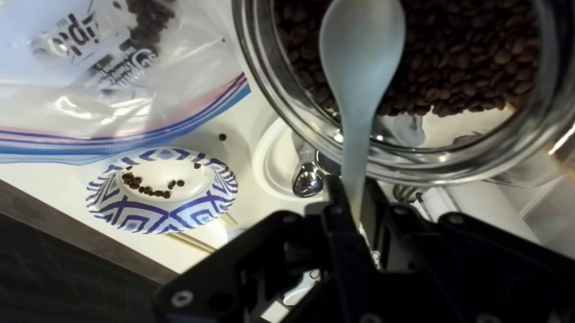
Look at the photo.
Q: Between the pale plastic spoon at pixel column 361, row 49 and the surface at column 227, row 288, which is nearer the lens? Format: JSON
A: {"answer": "surface at column 227, row 288"}
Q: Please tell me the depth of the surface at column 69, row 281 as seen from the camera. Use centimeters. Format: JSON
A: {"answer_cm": 247.0}
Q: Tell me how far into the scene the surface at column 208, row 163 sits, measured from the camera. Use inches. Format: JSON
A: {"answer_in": 12.8}
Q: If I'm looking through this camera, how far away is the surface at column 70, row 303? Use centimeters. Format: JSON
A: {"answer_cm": 277.6}
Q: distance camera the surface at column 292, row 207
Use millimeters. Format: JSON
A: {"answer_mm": 521}
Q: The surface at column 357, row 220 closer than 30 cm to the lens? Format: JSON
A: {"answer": true}
